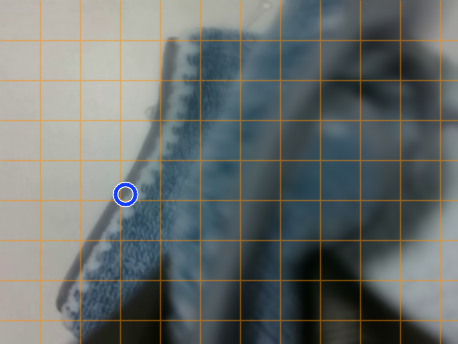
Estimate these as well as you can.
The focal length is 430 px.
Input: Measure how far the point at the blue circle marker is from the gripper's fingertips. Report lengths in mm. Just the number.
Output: 84
